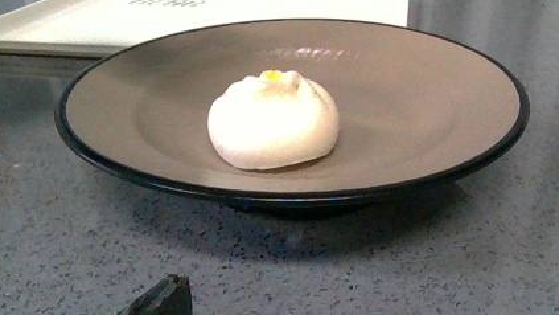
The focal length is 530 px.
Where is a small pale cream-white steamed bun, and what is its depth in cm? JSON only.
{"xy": [274, 121], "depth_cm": 21.8}
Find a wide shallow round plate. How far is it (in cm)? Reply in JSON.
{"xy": [436, 93], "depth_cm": 29.2}
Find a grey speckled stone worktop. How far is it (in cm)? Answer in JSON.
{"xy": [483, 301], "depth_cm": 20.0}
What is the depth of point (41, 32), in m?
0.503
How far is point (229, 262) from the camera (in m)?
0.217
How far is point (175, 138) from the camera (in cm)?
25.7
